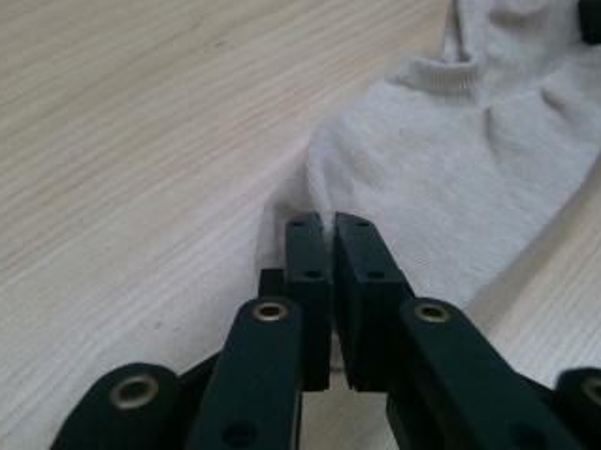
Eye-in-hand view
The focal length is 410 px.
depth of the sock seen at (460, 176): 162 millimeters.
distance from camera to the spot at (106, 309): 137 millimeters.
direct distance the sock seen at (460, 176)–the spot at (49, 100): 185 millimeters.
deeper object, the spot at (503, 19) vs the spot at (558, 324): The spot at (503, 19).
